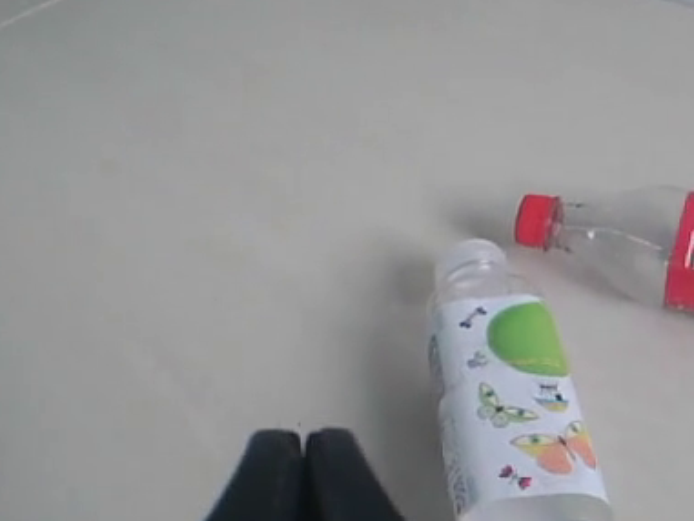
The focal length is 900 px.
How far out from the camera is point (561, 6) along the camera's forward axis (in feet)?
2.470

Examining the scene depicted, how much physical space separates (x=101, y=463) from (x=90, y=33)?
49.3 cm

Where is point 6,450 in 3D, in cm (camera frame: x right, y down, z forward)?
(-18.5, 10.3, 48.2)

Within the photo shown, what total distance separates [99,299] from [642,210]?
326 mm

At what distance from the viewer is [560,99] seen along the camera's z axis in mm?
658

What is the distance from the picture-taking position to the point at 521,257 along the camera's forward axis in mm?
543

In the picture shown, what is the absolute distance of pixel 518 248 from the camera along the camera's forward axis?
0.549 metres

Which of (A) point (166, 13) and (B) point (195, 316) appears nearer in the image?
(B) point (195, 316)

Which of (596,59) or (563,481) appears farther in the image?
(596,59)

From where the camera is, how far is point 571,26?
727mm

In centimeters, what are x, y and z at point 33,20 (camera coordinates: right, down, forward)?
(-30.6, -23.4, 86.1)

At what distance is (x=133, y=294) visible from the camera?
560 millimetres

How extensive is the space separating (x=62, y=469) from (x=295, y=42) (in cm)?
43.5

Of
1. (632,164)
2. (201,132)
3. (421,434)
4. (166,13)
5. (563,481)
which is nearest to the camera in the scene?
(563,481)

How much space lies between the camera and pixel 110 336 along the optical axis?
0.536 metres

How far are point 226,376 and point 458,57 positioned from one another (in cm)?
35.0

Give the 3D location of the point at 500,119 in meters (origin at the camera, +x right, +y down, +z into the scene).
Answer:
(0.109, -0.101, 0.651)

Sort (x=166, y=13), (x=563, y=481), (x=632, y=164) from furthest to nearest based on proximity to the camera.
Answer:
(x=166, y=13) > (x=632, y=164) > (x=563, y=481)

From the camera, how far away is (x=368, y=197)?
1.981ft

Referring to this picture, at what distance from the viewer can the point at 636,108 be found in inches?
25.17

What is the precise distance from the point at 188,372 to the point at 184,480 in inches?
2.80

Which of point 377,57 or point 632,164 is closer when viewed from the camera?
point 632,164

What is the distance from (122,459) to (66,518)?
0.040 m
